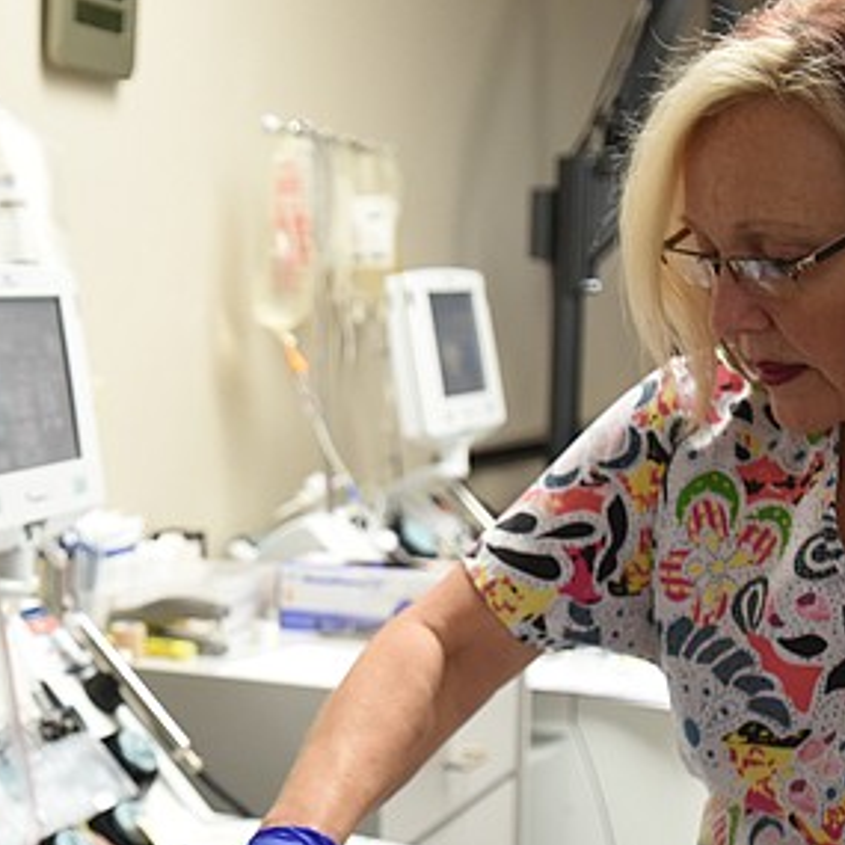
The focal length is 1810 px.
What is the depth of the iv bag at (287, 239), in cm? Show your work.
Opposite edges: (295, 123), (284, 334)
Actual span ≈ 35.1 cm
Span in pixels = √((295 − 284)² + (334 − 123)²) = 211 px
Distance from the camera = focal length × actual span ÷ span in pixels = 1810 × 35.1 ÷ 211 = 301.1 cm
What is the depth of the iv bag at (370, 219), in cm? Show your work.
Opposite edges: (362, 140), (359, 321)
Actual span ≈ 31.2 cm
Span in pixels = √((362 − 359)² + (321 − 140)²) = 181 px
Distance from the camera = focal length × actual span ÷ span in pixels = 1810 × 31.2 ÷ 181 = 312.0 cm
